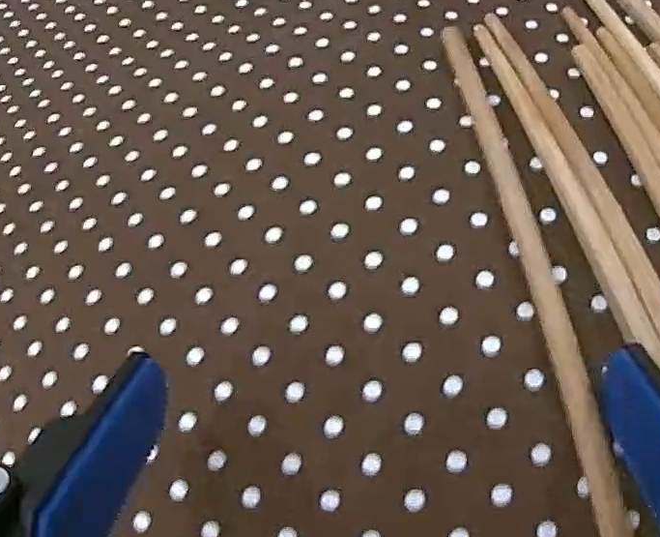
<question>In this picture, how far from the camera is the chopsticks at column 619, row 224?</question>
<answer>Depth: 0.127 metres.</answer>
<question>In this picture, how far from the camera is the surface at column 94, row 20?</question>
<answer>Depth: 0.219 metres.</answer>
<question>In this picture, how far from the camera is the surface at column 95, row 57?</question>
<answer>Depth: 0.206 metres.</answer>
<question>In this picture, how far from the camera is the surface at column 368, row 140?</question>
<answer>Depth: 0.156 metres.</answer>
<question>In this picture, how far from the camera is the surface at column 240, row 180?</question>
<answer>Depth: 0.159 metres.</answer>
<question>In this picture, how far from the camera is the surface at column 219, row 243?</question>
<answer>Depth: 0.150 metres.</answer>
